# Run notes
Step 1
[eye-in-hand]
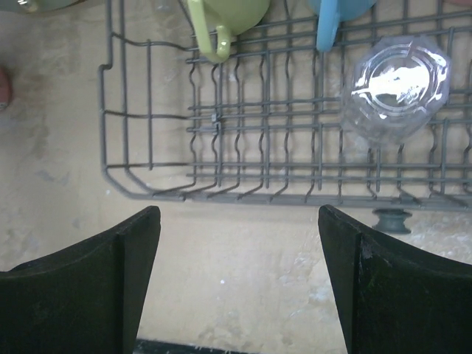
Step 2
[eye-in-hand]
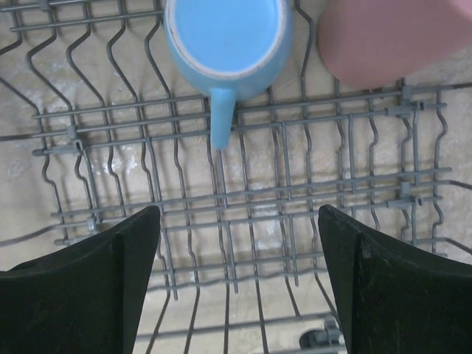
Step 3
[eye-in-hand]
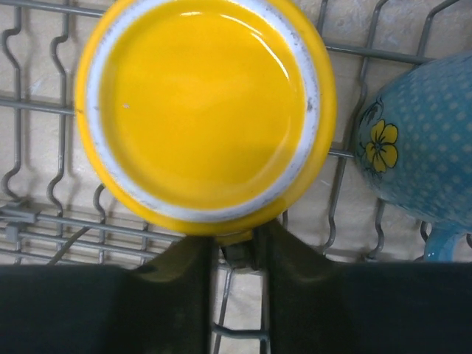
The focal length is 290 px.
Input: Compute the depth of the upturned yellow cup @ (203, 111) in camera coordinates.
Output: 9.3 centimeters
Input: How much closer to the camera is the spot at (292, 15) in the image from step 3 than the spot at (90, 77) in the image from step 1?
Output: 32.8 centimeters
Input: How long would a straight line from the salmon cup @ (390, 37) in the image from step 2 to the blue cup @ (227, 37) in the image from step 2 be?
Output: 9.4 centimeters
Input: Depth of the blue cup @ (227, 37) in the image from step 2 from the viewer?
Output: 14.0 centimeters
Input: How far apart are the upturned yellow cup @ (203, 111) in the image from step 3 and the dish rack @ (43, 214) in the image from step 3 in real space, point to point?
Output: 16.1 centimeters
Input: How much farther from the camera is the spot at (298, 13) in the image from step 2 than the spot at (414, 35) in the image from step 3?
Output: 8.1 centimeters
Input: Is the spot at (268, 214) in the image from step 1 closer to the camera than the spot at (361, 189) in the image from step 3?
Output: no
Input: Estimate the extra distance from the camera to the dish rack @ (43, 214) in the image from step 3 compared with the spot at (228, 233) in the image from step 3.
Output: 9.2 centimeters
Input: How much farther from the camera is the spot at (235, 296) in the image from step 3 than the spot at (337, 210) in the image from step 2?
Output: 6.6 centimeters
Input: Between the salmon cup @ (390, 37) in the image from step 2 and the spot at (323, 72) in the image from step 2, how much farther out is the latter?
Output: 8.9 centimeters
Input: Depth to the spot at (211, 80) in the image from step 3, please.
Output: 9.2 centimeters
